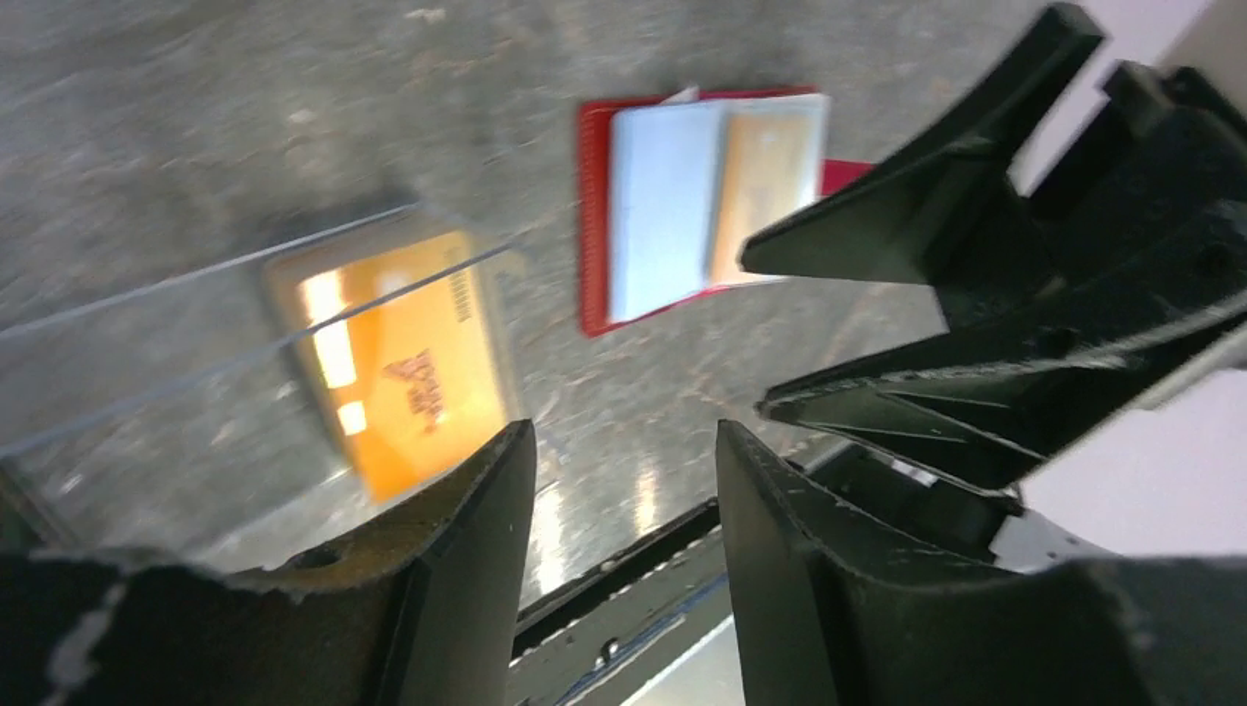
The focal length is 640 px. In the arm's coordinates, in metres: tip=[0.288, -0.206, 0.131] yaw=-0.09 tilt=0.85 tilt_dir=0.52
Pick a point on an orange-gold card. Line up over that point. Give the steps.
Orange-gold card: at (400, 364)
Spot straight below the gripper: (435, 323)
Error right in the image ≈ -0.014 m
Error up in the image ≈ -0.010 m
Image right, in the arm's axes = (cos(yaw), sin(yaw)) = (cos(-0.09), sin(-0.09)) = (0.996, -0.090)
Image up, in the arm's axes = (-sin(yaw), cos(yaw)) = (0.090, 0.996)
Move = error right · image right + error up · image up = -0.014 · (0.996, -0.090) + (-0.010) · (0.090, 0.996) = (-0.015, -0.009) m
Target = tip + move = (0.288, -0.206) + (-0.015, -0.009) = (0.273, -0.215) m
Distance to move = √((-0.015)² + (-0.009)²) = 0.017 m
Lined up already (within 0.02 m)? 0.017 < 0.02, so yes
